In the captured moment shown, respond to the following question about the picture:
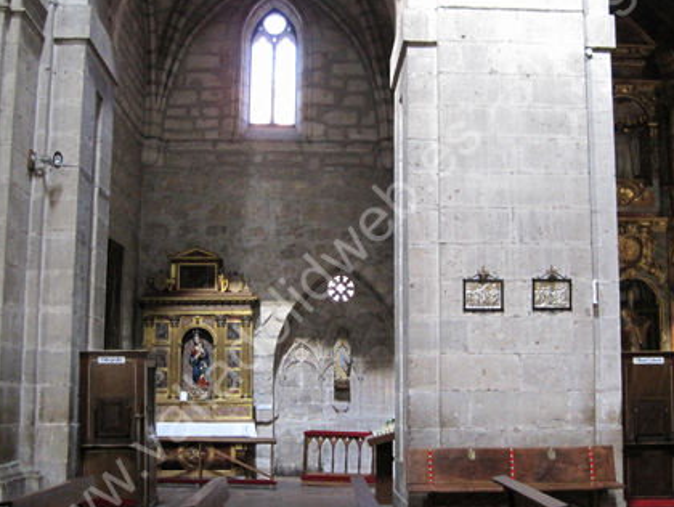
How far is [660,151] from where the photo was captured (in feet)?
48.0

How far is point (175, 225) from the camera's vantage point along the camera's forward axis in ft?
51.5

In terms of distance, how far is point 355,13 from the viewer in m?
15.9

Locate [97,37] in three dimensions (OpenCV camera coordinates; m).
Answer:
(-2.55, -2.30, 9.80)

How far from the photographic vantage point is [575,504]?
8.66 m

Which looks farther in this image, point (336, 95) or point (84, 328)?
point (336, 95)

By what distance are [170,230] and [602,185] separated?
27.9ft

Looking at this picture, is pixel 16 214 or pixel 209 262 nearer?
pixel 16 214

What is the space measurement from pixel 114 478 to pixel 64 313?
1.72 metres

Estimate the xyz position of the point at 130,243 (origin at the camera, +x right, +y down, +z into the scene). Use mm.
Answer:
(-3366, -171, 15024)

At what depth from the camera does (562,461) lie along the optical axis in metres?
8.45

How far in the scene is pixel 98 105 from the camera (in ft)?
34.0

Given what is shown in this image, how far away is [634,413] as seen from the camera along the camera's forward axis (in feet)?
29.9

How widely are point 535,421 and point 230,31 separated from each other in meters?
10.2

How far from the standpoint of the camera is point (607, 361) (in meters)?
8.93

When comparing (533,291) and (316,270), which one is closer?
(533,291)

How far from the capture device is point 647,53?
14.5 m

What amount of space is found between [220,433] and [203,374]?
146 centimetres

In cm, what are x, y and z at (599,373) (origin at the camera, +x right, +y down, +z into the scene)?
(259, 118, 891)

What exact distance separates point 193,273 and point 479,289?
7423mm

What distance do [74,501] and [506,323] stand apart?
4.53 m
